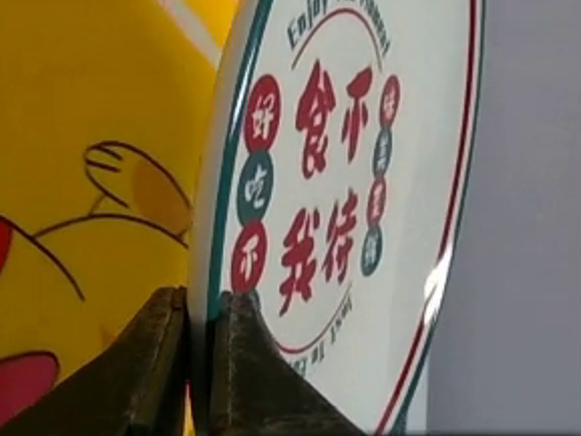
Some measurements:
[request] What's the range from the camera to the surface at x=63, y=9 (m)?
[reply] Approximately 0.265m.
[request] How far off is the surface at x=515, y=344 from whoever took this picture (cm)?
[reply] Approximately 77.4cm.
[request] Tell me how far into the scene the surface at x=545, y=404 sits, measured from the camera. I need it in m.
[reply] Approximately 0.774m.
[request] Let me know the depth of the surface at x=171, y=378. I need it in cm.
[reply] Approximately 10.4cm.
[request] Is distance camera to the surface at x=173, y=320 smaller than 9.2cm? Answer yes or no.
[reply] No.
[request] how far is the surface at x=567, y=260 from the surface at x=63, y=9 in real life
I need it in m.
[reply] Approximately 0.587m.
